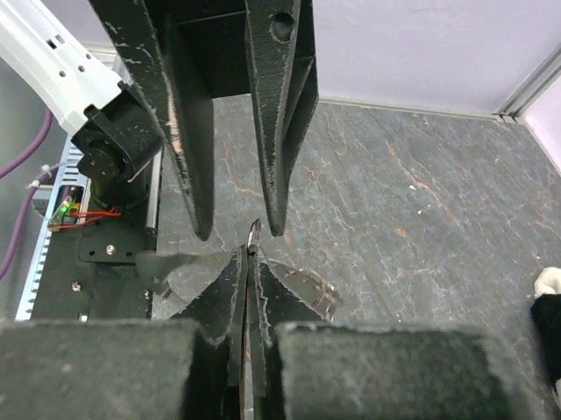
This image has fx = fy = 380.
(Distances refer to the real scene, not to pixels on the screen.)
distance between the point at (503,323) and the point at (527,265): 11.9 cm
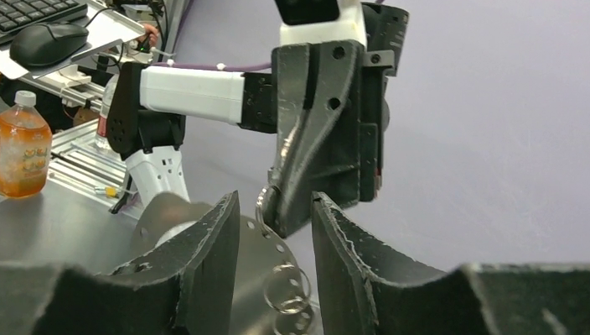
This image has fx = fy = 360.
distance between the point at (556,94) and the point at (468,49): 17.0 cm
